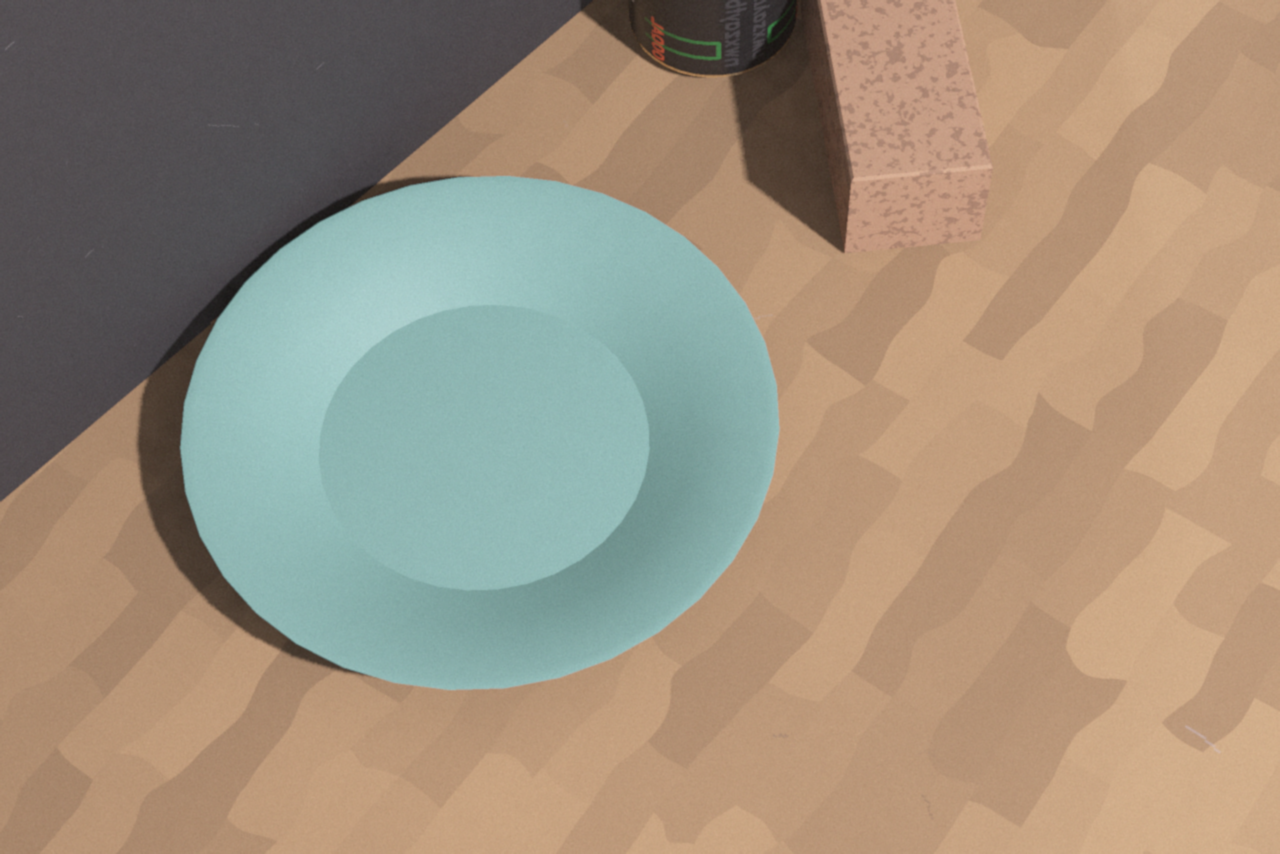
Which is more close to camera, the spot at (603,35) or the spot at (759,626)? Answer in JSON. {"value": "spot at (759,626)"}
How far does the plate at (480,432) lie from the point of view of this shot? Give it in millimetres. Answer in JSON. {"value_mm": 673}
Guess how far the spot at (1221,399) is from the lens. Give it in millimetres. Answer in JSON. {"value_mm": 678}
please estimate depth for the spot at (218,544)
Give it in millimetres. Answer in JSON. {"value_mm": 640}
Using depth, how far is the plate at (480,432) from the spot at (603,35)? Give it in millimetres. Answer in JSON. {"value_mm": 152}
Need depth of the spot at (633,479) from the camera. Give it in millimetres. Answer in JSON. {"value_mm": 664}
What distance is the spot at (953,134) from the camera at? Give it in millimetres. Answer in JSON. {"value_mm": 682}
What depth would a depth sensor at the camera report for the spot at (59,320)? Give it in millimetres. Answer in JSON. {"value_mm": 639}
